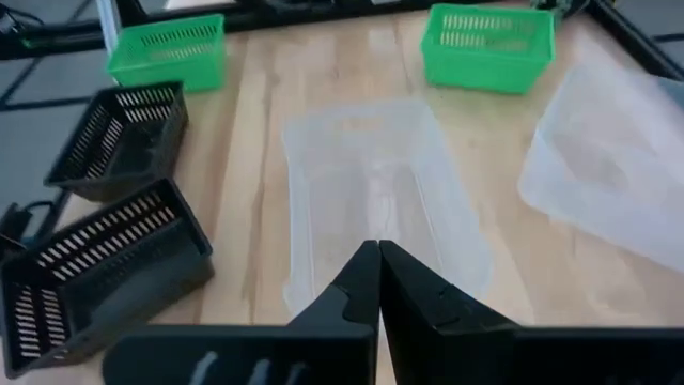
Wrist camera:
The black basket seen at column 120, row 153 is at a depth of 0.421 metres.
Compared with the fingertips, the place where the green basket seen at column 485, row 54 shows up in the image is higher.
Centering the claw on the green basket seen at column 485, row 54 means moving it 0.154 metres right and 0.067 metres up.
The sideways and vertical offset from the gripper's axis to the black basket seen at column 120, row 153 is 0.283 metres left and 0.046 metres down.
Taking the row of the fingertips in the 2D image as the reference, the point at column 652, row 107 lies above it.
